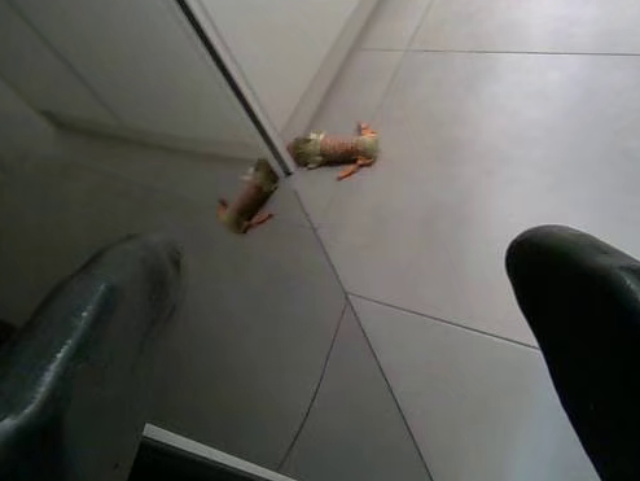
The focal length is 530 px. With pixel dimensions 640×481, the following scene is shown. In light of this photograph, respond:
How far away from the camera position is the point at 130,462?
7.9 centimetres

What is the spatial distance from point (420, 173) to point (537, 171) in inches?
8.35

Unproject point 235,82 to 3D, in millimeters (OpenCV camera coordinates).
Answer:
(-137, -256, 833)

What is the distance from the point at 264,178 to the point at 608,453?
0.83 m

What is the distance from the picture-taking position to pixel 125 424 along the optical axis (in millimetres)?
76

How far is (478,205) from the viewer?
91.7cm

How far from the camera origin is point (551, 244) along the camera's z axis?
8.9cm

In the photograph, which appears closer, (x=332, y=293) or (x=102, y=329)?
(x=102, y=329)

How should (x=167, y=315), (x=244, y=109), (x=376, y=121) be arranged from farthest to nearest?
(x=376, y=121) > (x=244, y=109) > (x=167, y=315)

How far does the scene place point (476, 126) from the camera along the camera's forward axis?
3.333ft

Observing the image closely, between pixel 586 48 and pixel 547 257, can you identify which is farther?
pixel 586 48

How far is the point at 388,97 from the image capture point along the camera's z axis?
3.755 feet

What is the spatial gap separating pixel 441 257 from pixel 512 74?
0.44 meters

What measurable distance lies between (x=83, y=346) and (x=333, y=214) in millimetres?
987

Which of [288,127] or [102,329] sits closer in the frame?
[102,329]

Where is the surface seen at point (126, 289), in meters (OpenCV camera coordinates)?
(-0.028, 0.007, 0.078)

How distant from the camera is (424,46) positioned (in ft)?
3.98

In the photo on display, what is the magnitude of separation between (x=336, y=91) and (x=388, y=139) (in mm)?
179

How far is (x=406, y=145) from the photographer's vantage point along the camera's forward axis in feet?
3.49

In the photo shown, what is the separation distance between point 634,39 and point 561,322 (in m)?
1.15

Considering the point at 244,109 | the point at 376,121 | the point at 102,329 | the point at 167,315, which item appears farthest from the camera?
the point at 376,121

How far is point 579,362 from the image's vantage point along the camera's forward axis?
0.267 feet

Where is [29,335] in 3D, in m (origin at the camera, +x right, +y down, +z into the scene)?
(-0.036, 0.012, 0.066)
